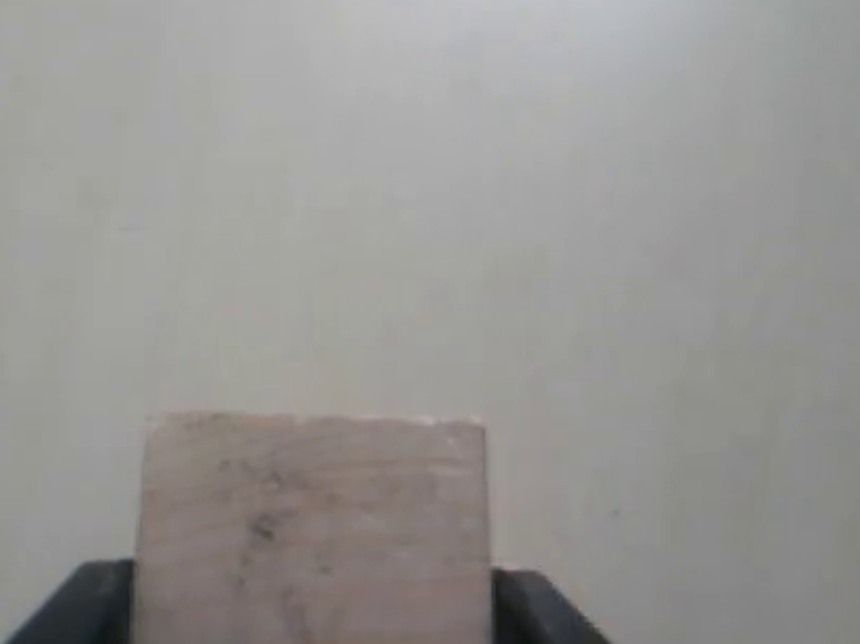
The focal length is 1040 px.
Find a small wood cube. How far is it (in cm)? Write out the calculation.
Pixel: (310, 623)
Edge pixels: (136, 590), (489, 595)
Span in the image = √((489 - 136)² + (595 - 590)²) = 353 px
Real span ≈ 3.8 cm
Distance = focal length · real span / span in the image = 1040 · 3.8 / 353 = 11.2 cm
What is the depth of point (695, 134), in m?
0.440
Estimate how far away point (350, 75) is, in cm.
47.7
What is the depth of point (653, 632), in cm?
35.7
